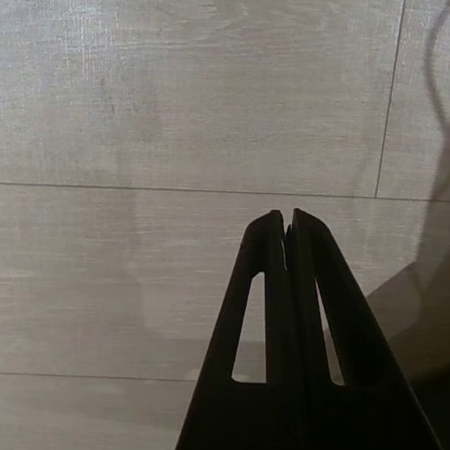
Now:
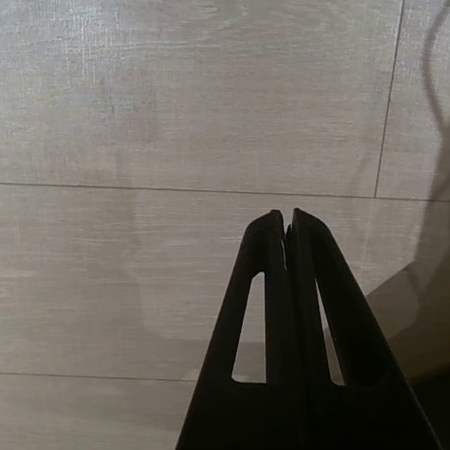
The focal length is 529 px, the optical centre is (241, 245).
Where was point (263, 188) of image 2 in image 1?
[264, 189]
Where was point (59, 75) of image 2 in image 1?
[59, 75]
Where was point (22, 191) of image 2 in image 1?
[22, 191]
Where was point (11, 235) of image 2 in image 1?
[11, 235]
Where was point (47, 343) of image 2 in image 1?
[47, 343]
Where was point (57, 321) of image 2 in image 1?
[57, 321]
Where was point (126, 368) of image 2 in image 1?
[127, 368]
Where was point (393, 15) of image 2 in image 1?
[394, 15]
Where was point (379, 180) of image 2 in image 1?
[380, 179]
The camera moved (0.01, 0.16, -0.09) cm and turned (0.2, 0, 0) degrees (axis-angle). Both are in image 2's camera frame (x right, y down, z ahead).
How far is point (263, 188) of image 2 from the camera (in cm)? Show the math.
Match in image 1: (264, 189)
Lens distortion: small
Corrected for the turn = (264, 189) rotated by (-0.2, 0, 0) degrees = (264, 191)
Disparity in y = 191 - 188 = 3 px, too small to triangulate
Estimated depth ~ 44.2 cm
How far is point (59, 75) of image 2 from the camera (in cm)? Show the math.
Match in image 1: (59, 75)
Lens distortion: small
Corrected for the turn = (59, 75) rotated by (-0.2, 0, 0) degrees = (59, 77)
Disparity in y = 77 - 75 = 2 px, too small to triangulate
Estimated depth ~ 40.7 cm
